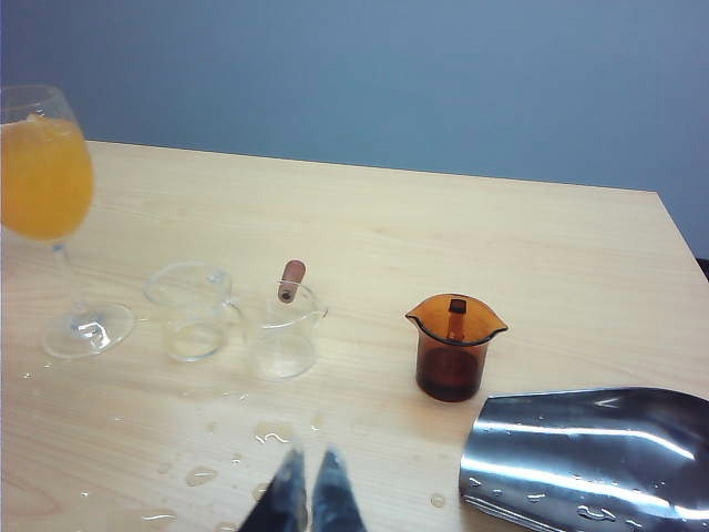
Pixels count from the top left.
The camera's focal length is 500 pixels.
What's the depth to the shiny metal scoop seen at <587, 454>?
31.4 centimetres
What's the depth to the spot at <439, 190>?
69.4 centimetres
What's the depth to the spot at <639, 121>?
68.1 centimetres
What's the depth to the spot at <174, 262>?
53.7 centimetres
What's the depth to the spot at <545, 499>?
29.8 centimetres
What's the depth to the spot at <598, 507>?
29.1 centimetres
